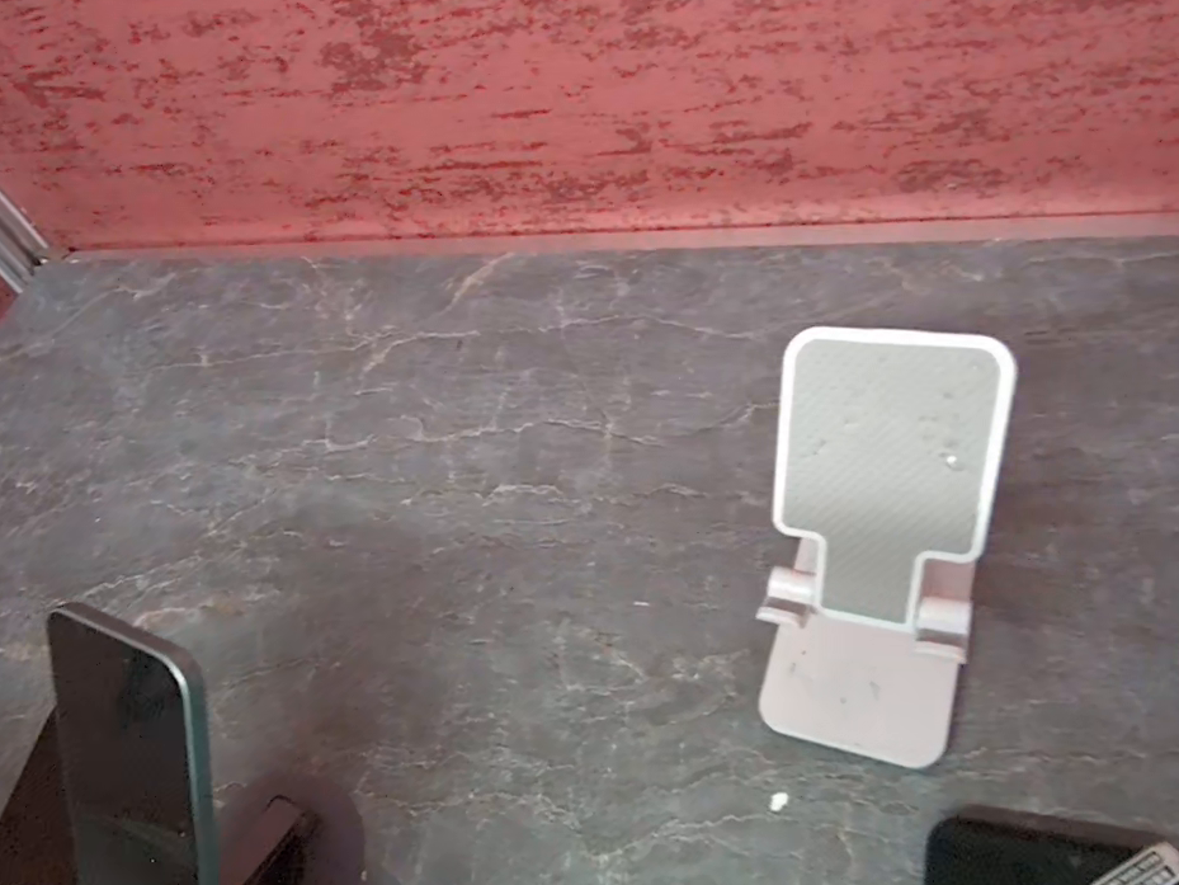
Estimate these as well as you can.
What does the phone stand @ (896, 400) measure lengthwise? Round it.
around 0.15 m
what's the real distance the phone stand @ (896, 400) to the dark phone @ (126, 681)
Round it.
around 0.26 m
